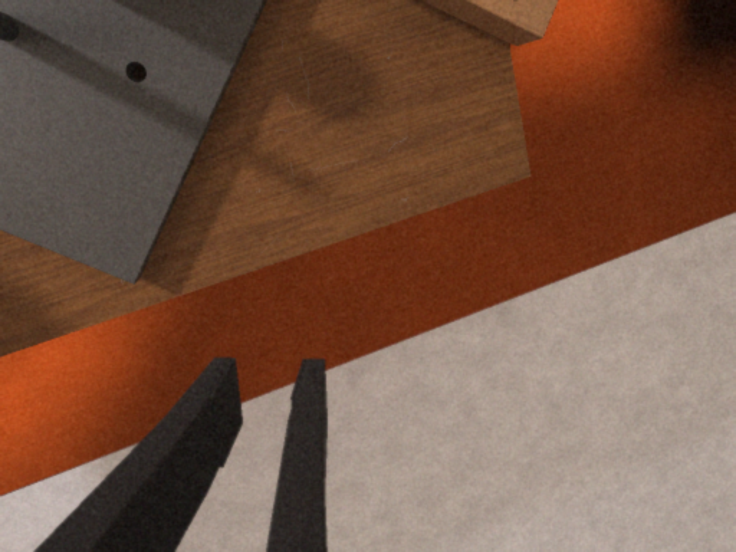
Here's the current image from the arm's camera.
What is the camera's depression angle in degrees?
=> About 69 degrees.
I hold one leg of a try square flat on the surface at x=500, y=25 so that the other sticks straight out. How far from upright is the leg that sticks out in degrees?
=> About 89 degrees.
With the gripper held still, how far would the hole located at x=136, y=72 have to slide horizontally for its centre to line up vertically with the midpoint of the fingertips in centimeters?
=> About 9.8 centimeters.
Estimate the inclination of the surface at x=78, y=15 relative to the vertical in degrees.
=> About 90 degrees.
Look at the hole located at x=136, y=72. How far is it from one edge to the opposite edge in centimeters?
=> About 0.8 centimeters.
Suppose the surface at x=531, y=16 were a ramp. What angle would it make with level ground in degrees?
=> About 0 degrees.
